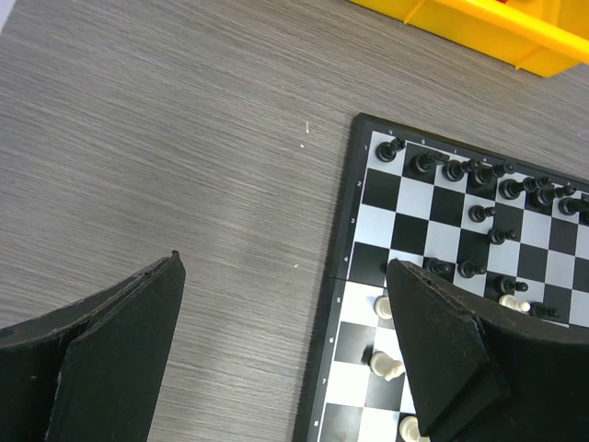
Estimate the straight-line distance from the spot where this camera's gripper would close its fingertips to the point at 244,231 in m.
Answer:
0.15

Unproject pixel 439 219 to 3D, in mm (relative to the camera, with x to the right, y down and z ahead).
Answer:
(124, -3, 309)

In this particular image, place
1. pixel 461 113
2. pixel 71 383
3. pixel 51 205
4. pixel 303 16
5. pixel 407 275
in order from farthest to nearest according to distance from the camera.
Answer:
1. pixel 461 113
2. pixel 303 16
3. pixel 51 205
4. pixel 407 275
5. pixel 71 383

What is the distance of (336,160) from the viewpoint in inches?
12.26

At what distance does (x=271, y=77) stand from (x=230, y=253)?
0.499ft

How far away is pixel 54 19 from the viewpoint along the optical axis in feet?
0.90

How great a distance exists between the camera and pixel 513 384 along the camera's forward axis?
6.8 cm

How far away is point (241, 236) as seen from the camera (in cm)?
28.9

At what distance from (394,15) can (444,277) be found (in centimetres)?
24.0

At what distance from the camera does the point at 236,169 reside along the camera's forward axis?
293 mm

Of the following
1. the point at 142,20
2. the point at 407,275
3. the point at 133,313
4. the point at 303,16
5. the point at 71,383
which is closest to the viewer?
the point at 71,383

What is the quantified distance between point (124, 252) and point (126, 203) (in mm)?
38

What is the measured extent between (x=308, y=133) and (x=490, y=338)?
25.6 centimetres

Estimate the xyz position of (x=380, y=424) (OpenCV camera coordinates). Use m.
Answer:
(0.067, 0.159, 0.282)

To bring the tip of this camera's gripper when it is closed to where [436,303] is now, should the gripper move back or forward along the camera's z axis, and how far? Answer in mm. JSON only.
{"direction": "back", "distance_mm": 48}

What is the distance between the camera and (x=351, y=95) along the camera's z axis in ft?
1.05

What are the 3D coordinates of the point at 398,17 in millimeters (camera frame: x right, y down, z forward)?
(94, -188, 329)

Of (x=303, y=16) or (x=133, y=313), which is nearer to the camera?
(x=133, y=313)

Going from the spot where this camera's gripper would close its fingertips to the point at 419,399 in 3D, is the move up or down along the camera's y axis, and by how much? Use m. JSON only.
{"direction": "down", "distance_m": 0.038}

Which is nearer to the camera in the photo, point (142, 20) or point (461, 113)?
point (142, 20)

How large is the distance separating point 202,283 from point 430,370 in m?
0.21

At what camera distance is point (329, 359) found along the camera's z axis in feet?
0.91

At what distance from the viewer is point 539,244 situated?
32.9cm

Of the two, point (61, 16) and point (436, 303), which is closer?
point (436, 303)

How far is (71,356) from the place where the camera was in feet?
0.23

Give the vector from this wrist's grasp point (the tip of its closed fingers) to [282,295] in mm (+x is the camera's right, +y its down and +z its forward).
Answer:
(-7, 40, 142)

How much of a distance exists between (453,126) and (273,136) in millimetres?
172
